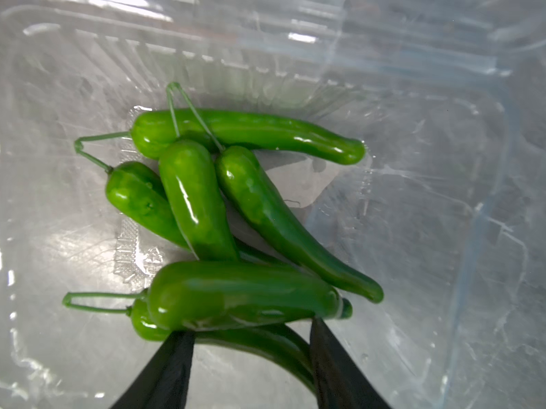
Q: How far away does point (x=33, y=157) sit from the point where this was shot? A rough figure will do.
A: 11 cm
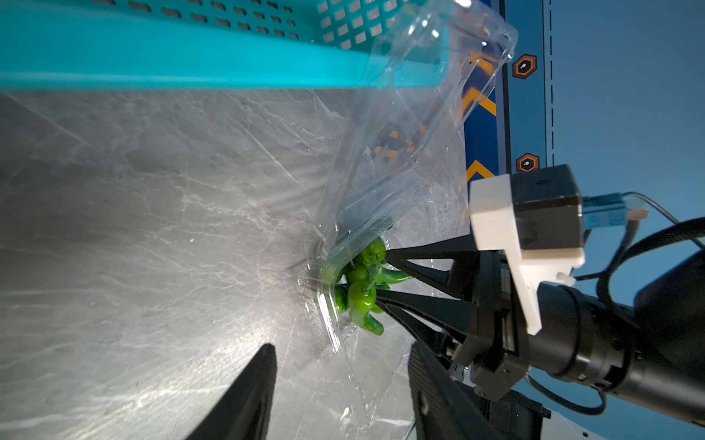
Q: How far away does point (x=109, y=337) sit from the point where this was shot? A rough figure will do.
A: 12 cm
